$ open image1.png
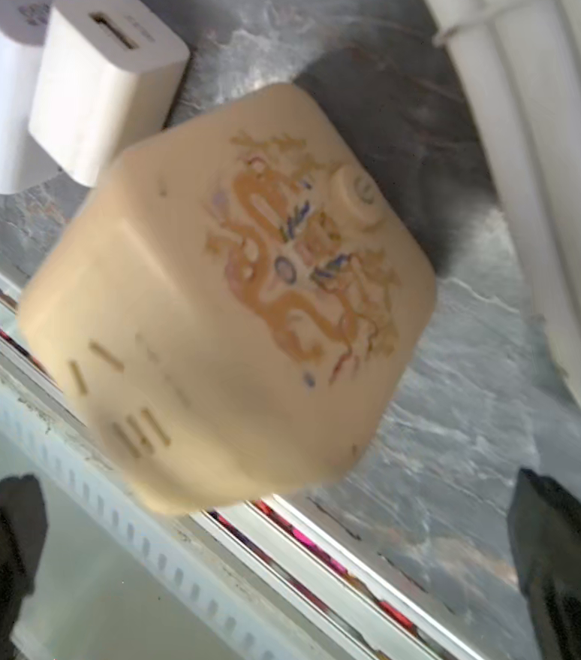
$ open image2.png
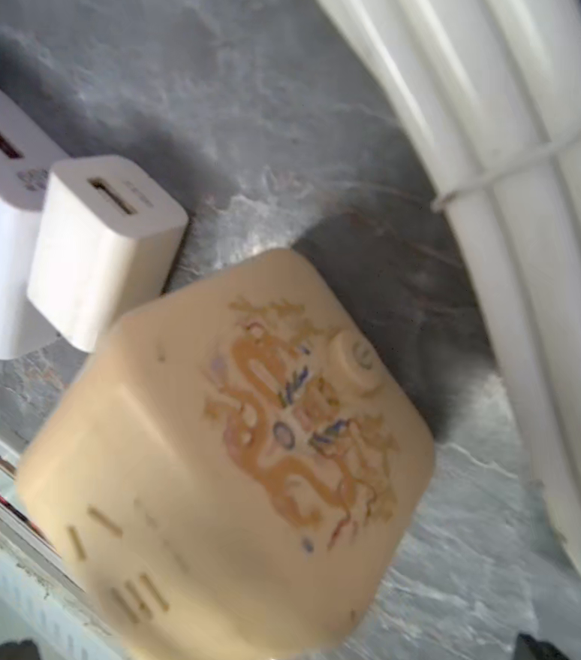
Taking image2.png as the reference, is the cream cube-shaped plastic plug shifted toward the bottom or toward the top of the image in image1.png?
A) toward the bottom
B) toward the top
B) toward the top
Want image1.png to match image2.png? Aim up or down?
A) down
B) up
B) up
